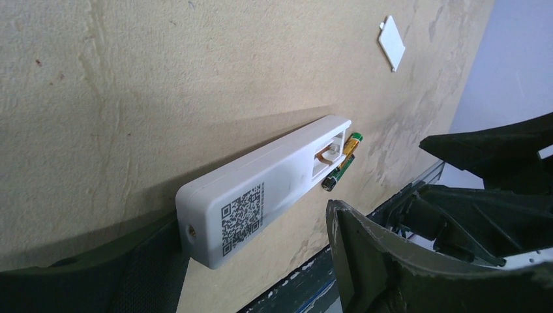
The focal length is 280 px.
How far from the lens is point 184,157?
136mm

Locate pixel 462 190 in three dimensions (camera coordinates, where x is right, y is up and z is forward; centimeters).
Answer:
(14.2, -2.4, 21.7)

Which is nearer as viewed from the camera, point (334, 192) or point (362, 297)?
point (362, 297)

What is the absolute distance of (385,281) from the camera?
0.257 feet

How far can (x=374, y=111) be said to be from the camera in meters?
0.288

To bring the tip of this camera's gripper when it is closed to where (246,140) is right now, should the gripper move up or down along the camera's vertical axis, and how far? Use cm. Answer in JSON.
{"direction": "up", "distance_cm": 3.5}

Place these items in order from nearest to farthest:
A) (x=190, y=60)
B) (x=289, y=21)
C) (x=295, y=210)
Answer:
(x=190, y=60) < (x=289, y=21) < (x=295, y=210)

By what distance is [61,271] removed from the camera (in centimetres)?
6.0

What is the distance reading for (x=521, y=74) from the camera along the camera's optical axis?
1.932 feet

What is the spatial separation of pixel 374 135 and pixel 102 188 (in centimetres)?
27.0

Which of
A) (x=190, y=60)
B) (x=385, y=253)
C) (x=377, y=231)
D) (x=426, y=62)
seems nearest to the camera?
(x=385, y=253)

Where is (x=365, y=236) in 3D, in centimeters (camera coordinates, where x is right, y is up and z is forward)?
(2.9, -2.7, 9.6)

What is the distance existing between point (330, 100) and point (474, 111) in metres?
0.611

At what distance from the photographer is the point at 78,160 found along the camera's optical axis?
0.333 ft

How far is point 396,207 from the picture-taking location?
474 mm

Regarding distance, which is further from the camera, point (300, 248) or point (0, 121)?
point (300, 248)

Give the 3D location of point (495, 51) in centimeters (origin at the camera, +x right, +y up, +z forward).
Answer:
(47.2, 23.6, 61.0)

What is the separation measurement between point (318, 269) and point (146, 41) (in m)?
0.286

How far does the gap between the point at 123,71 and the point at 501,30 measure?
2.514ft

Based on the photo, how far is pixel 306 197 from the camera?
0.793 feet

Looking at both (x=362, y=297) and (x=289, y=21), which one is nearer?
(x=362, y=297)

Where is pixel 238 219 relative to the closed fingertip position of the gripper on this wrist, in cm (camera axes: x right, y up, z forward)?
(-1.1, -0.2, -2.7)

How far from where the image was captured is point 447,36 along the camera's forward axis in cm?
39.5

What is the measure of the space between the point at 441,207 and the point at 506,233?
0.048 meters

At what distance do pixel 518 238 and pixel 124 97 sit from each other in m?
0.275

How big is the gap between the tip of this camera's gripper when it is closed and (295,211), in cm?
9.1

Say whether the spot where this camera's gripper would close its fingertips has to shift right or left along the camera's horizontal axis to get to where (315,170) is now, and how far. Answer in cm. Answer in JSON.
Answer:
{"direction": "right", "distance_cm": 3.2}
